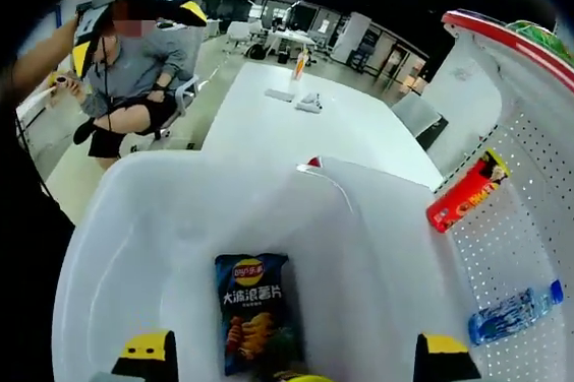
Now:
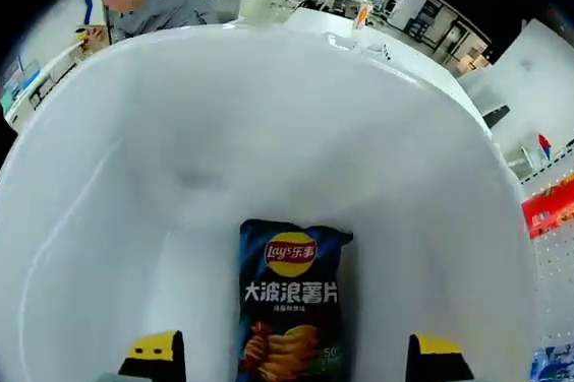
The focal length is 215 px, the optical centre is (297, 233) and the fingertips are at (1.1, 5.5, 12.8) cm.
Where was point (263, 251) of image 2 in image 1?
[231, 273]
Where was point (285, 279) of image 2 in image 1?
[247, 287]
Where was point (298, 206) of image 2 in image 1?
[249, 242]
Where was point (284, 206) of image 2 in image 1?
[241, 243]
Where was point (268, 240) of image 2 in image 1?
[233, 265]
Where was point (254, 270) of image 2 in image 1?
[227, 285]
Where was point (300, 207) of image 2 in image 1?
[251, 243]
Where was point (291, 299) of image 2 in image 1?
[252, 299]
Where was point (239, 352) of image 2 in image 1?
[224, 340]
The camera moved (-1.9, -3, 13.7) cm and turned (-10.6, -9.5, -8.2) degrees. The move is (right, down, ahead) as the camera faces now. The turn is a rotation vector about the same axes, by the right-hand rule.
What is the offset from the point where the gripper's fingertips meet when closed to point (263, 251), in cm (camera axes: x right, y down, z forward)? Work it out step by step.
In image 1: (231, 273)
Lens distortion: too large to triangulate
Depth by eye ≈ 22.3 cm
Right of the camera = (x - centre x) · depth / focal length = (263 - 297) · 22.3 / 215 = -3.5 cm
Down from the camera = (y - centre y) · depth / focal length = (251 - 233) · 22.3 / 215 = 1.9 cm
From the fingertips = (right, down, depth) - fingertips = (-3.5, 1.9, 22.3) - (1.1, 5.5, 12.8) = (-4.6, -3.6, 9.5) cm
Between the fingers? no
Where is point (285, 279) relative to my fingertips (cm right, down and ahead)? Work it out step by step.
In image 1: (247, 287)
Lens distortion: small
Without the rotation = (247, 287) rotated by (10.6, 9.5, 8.2) degrees = (280, 241)
Disparity in y = 241 - 279 = -38 px
Pixels from centre = 241 - 233 = 8 px
Depth = (focal length · move down - pixels from centre · move ahead) / disparity = (215 · (-3) - 8 · 13.7) / (-38) = (-645 - 109.6) / (-38) = -754.6 / (-38) = 19.9 cm
Right of the camera = (x - centre x) · depth / focal length = (285 - 297) · 19.9 / 215 = -1.1 cm
Down from the camera = (y - centre y) · depth / focal length = (279 - 233) · 19.9 / 215 = 4.3 cm
From the fingertips = (right, down, depth) - fingertips = (-1.1, 4.3, 19.9) - (1.1, 5.5, 12.8) = (-2.2, -1.2, 7.1) cm
Between the fingers? no
